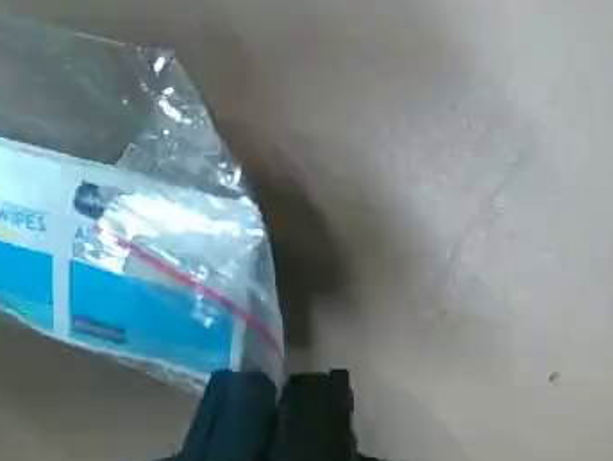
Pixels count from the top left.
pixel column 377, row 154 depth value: 18.7 centimetres
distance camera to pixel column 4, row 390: 20.6 centimetres
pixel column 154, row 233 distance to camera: 17.1 centimetres
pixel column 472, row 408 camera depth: 20.6 centimetres
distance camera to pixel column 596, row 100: 18.3 centimetres
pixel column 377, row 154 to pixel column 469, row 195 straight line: 2.8 centimetres
